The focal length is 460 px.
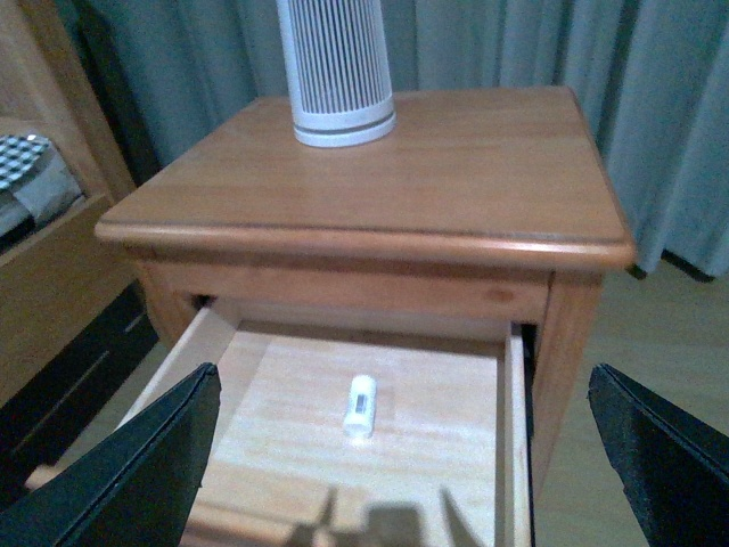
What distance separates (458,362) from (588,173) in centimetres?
21.7

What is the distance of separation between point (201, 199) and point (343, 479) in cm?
28.8

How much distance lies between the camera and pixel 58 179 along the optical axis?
716 mm

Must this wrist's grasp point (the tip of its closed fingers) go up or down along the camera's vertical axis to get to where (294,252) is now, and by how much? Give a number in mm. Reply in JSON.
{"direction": "up", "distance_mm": 44}

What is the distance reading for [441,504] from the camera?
0.362 m

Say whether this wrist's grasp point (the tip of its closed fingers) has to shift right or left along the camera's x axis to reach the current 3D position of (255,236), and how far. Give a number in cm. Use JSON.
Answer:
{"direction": "left", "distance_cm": 9.8}

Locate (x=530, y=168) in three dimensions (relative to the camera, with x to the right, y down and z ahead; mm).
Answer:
(153, -102, 418)

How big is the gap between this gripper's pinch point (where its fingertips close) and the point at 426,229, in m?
0.258

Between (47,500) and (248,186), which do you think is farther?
(248,186)

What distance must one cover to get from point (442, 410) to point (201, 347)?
25.5 centimetres

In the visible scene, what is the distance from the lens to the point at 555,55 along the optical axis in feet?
2.619

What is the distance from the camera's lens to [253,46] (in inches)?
33.63

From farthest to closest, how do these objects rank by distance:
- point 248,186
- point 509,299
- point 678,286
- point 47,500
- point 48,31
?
point 678,286, point 48,31, point 248,186, point 509,299, point 47,500

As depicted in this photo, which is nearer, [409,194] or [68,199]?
[409,194]

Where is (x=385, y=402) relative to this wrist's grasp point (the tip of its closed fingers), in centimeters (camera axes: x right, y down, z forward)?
(1.2, 9.9, 34.4)

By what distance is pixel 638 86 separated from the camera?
0.774m

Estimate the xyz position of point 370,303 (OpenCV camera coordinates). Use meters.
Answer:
(0.005, 0.022, 0.398)

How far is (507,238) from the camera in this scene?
327 millimetres

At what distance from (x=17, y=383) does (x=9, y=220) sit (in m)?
0.230

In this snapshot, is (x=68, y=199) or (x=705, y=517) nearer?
(x=705, y=517)

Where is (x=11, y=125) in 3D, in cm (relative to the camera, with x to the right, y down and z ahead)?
(-57.5, -24.9, 73.2)

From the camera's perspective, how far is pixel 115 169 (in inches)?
30.90

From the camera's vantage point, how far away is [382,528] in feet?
1.154

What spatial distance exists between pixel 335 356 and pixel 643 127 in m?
0.734

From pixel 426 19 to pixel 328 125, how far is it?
1.335 ft

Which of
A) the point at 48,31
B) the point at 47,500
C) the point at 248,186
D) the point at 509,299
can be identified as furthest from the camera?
the point at 48,31

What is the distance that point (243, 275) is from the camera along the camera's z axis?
0.419 meters
